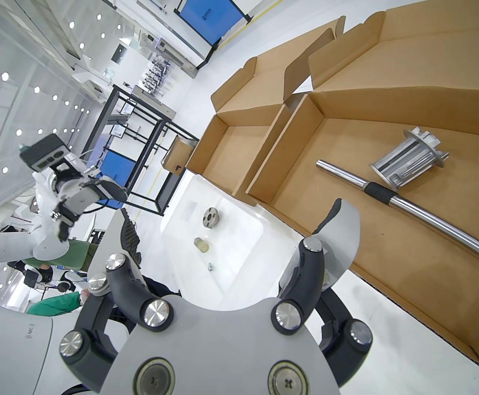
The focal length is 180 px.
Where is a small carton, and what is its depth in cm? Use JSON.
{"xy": [179, 155], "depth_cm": 146.2}
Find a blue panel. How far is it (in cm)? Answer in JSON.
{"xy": [209, 12], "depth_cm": 317.6}
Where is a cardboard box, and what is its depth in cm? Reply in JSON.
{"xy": [240, 149], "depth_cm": 52.2}
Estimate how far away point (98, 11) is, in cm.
370.3
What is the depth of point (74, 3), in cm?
321.9
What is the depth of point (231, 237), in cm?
41.8
